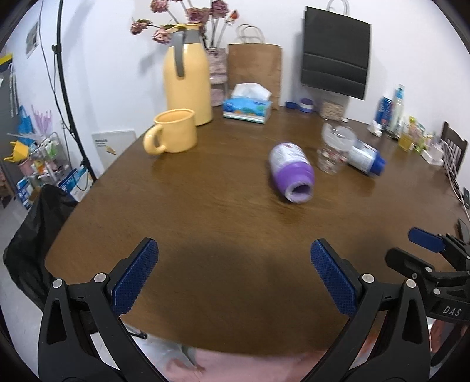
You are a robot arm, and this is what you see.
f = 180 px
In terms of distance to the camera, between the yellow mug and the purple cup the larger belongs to the yellow mug.
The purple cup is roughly 65 mm across.
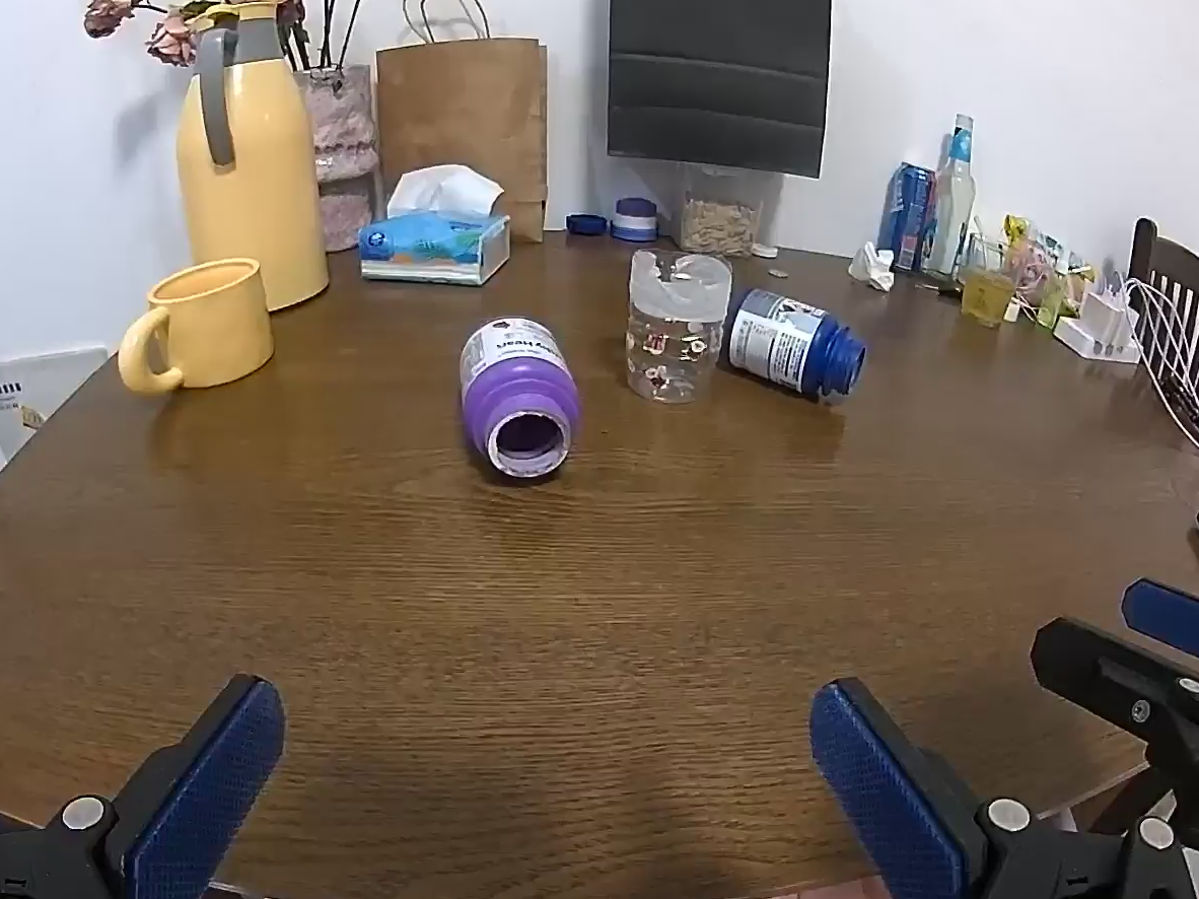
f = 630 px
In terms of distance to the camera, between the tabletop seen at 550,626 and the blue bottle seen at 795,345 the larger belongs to the blue bottle.
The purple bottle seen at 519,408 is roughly 62 mm across.
